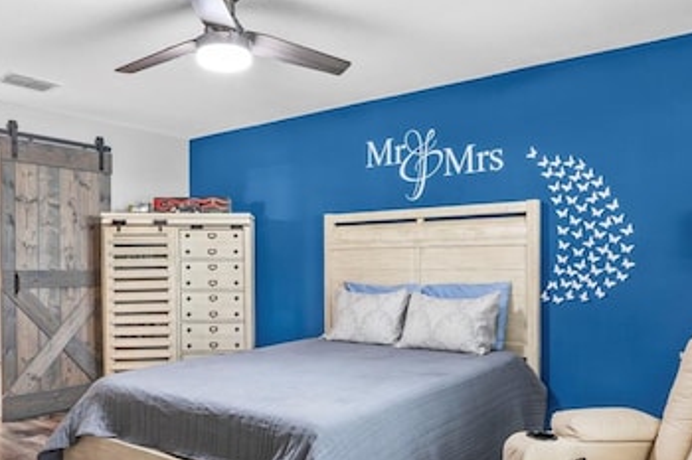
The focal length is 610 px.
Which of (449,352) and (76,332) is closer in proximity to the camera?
(449,352)

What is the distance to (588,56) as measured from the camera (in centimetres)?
372

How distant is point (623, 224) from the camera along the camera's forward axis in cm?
354

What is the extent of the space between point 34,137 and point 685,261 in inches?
178

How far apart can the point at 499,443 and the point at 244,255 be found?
2684mm

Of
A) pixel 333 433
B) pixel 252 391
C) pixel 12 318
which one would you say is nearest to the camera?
pixel 333 433

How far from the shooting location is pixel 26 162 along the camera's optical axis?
4.67 metres

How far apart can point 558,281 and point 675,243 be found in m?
0.66

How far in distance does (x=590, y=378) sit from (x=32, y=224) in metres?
4.12

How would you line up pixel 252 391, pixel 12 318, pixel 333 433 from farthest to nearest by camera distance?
1. pixel 12 318
2. pixel 252 391
3. pixel 333 433

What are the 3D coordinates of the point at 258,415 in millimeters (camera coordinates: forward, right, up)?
(2223, -329, -698)

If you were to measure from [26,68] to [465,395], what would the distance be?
3.25 metres

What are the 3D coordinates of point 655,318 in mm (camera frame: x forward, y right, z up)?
(3380, 1706, -501)

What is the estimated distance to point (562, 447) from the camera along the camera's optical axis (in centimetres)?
220

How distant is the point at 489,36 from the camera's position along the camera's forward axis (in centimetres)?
340

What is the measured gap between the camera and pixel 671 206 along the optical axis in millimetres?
3389

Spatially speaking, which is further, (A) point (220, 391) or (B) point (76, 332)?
(B) point (76, 332)

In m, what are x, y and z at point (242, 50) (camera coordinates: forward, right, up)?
(2.69, -0.44, 0.76)

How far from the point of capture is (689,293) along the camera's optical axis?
3280 millimetres

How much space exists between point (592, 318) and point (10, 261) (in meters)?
4.07

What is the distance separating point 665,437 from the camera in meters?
2.21

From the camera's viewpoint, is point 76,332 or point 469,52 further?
point 76,332

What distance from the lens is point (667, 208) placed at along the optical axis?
3.40 metres
